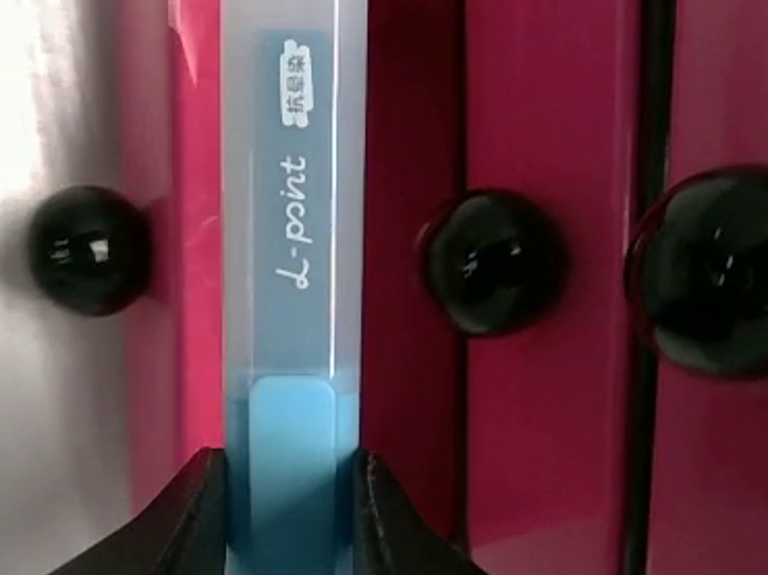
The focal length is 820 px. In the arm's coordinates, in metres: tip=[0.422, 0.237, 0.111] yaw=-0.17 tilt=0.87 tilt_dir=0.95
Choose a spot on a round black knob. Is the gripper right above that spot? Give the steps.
Round black knob: pixel (744, 266)
Spot straight below the gripper: (292, 468)
Gap right in the picture ~ 0.037 m
Gap up in the picture ~ 0.037 m
Picture right, in the arm's axes = (cos(yaw), sin(yaw)) = (cos(-0.17), sin(-0.17)) = (0.986, -0.169)
Picture up, in the arm's axes = (-sin(yaw), cos(yaw)) = (0.169, 0.986)
Move = gap right * picture right + gap up * picture up = 0.037 * (0.986, -0.169) + 0.037 * (0.169, 0.986) = (0.043, 0.030) m
Target = tip + move = (0.422, 0.237) + (0.043, 0.030) = (0.465, 0.267) m
Length of the move = sqrt(0.043**2 + 0.030**2) = 0.052 m
Lined up (within 0.02 m)? 0.052 >= 0.02, so no
